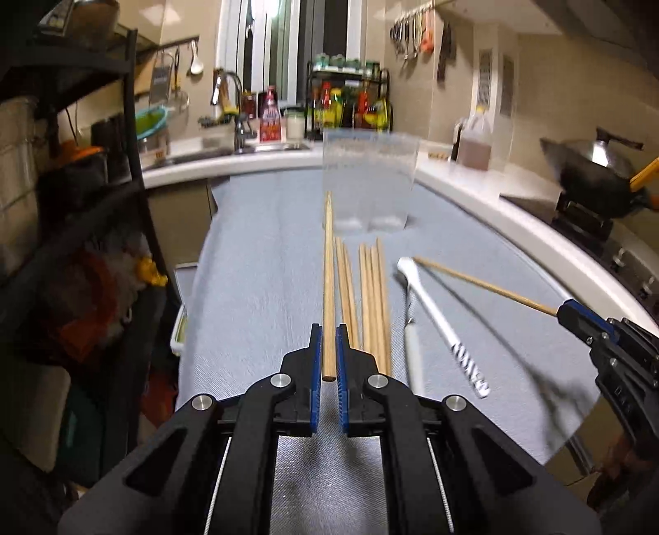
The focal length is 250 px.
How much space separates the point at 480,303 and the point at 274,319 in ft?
0.762

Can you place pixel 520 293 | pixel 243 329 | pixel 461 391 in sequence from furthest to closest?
pixel 520 293 → pixel 243 329 → pixel 461 391

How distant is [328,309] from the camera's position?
0.144 m

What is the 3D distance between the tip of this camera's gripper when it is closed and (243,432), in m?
0.083

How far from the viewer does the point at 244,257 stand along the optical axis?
0.325 m

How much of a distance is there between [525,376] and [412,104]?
1114 mm

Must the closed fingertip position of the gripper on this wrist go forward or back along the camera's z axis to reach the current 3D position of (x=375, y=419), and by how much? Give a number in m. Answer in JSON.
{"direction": "back", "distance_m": 0.070}

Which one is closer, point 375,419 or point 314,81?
point 375,419

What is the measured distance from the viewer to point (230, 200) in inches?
20.22

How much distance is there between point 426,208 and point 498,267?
8.74 inches

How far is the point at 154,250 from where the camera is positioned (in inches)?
27.63

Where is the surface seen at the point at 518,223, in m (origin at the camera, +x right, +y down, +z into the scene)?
(0.330, -0.077, 0.349)

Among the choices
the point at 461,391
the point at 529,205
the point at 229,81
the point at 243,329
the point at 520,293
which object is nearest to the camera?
the point at 461,391

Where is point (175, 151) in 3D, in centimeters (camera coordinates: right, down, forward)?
(-79.2, -59.7, 102.3)

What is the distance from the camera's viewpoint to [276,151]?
99.4 cm

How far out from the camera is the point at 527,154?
726mm

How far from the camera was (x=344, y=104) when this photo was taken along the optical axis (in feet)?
3.447

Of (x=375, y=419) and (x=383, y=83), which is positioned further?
(x=383, y=83)

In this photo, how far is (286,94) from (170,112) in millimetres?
625

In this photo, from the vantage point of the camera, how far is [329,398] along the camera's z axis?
169 millimetres

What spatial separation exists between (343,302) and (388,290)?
58mm

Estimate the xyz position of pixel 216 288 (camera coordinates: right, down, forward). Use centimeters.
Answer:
(-13.0, 2.4, 26.9)

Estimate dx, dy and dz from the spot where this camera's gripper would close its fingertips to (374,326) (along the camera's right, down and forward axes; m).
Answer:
(0.041, 0.020, 0.096)

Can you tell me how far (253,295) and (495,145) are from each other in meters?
1.069

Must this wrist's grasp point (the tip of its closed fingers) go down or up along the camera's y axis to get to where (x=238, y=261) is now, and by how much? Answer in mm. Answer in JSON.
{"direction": "up", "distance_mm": 43}

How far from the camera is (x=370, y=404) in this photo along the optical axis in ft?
0.217

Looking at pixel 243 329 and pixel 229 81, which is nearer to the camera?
pixel 243 329
